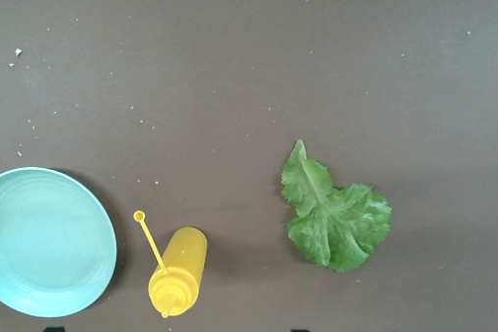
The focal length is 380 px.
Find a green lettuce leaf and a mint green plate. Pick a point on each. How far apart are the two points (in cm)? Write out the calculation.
Green lettuce leaf: pixel (338, 227), depth ≈ 46.5 cm
Mint green plate: pixel (40, 241), depth ≈ 49.9 cm
Gap across the image ≈ 37.9 cm
Depth gap = 49.9 - 46.5 = 3.4 cm
Straight-line distance = √(gap across the image² + depth gap²) = √(37.9² + 3.4²) = 38.1 cm
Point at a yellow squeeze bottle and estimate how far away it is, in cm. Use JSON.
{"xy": [177, 277], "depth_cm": 34.8}
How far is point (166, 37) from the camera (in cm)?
44.3
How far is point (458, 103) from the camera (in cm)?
43.7
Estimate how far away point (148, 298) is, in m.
0.513
